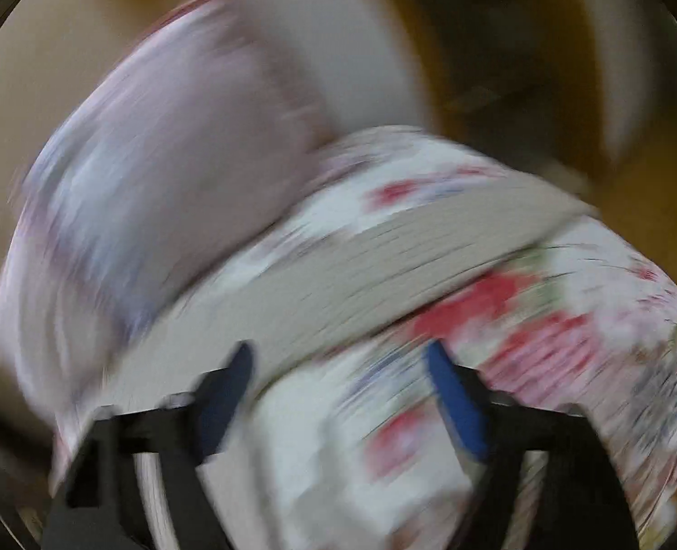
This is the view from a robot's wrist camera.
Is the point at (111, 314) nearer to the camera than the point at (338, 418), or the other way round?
The point at (338, 418).

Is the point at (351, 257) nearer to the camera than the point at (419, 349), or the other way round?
The point at (419, 349).

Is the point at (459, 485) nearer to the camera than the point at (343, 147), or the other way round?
The point at (459, 485).

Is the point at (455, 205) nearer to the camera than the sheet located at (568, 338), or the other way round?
The sheet located at (568, 338).

